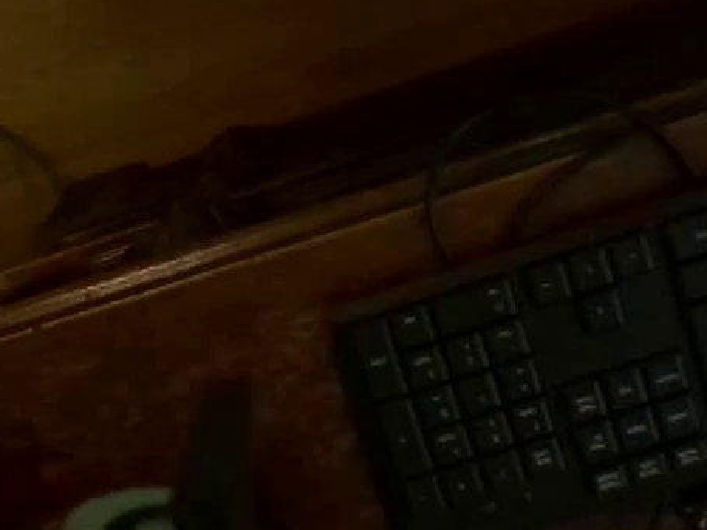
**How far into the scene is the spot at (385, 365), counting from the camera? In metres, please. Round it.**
0.50 metres

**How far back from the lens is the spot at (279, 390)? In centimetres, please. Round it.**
53 centimetres

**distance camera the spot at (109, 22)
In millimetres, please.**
1307 millimetres

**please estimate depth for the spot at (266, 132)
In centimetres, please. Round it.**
118 centimetres

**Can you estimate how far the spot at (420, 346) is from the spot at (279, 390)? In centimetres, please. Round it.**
7 centimetres

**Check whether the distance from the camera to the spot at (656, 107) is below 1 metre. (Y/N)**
Y

